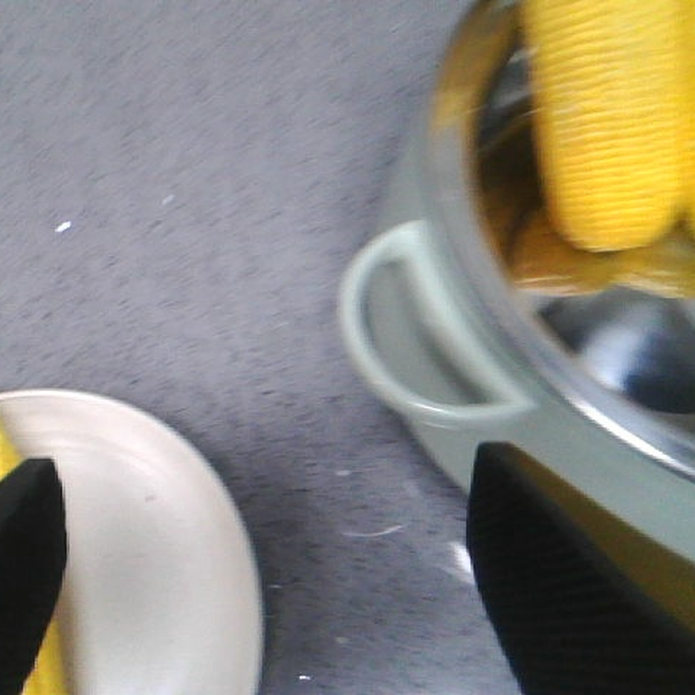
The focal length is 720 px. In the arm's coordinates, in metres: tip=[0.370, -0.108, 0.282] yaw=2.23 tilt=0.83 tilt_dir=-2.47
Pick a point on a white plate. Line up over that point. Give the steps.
White plate: at (161, 614)
Where the gripper would land: (265, 600)
Offset right in the image ≈ -0.043 m
Offset up in the image ≈ -0.006 m
Image right, in the arm's axes = (cos(yaw), sin(yaw)) = (cos(2.23), sin(2.23)) = (-0.612, 0.790)
Image up, in the arm's axes = (-sin(yaw), cos(yaw)) = (-0.790, -0.612)
Move = offset right × image right + offset up × image up = -0.043 × (-0.612, 0.790) + (-0.006) × (-0.790, -0.612) = (0.031, -0.030) m
Target = tip + move = (0.370, -0.108) + (0.031, -0.030) = (0.401, -0.138) m
Length of the move = √(0.031² + (-0.030)²) = 0.043 m
Lined up before the move (within 0.02 m)? 0.043 ≥ 0.02, so no
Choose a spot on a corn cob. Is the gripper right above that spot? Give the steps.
Corn cob: at (608, 78)
Where the gripper would land: (265, 600)
Offset right in the image ≈ 0.119 m
Offset up in the image ≈ 0.158 m
Image right, in the arm's axes = (cos(yaw), sin(yaw)) = (cos(2.23), sin(2.23)) = (-0.612, 0.790)
Image up, in the arm's axes = (-sin(yaw), cos(yaw)) = (-0.790, -0.612)
Move = offset right × image right + offset up × image up = 0.119 × (-0.612, 0.790) + 0.158 × (-0.790, -0.612) = (-0.198, -0.003) m
Target = tip + move = (0.370, -0.108) + (-0.198, -0.003) = (0.172, -0.111) m
Length of the move = √((-0.198)² + (-0.003)²) = 0.198 m
Lined up (within 0.02 m)? 0.198 ≥ 0.02, so no
